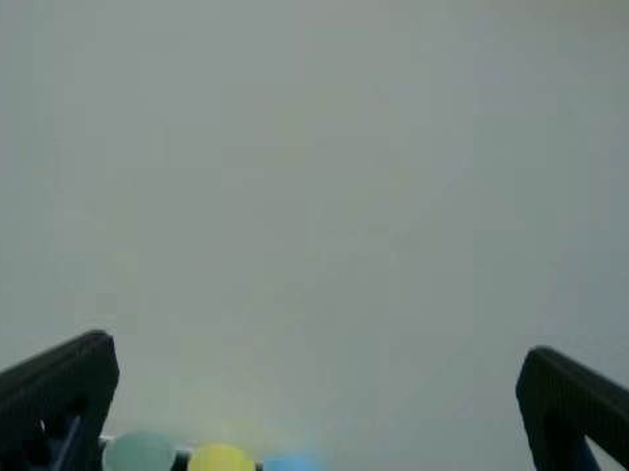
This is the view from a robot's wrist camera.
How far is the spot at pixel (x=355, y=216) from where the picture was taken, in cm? 45.1 centimeters
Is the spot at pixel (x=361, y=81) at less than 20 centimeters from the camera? No
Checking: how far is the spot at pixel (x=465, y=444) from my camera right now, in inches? 20.9 inches
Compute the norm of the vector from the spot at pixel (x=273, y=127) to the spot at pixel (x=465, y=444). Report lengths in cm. 44.6 centimeters
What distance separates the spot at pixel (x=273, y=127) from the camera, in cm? 42.4 centimeters
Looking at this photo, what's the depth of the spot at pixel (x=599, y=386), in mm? 74 millimeters
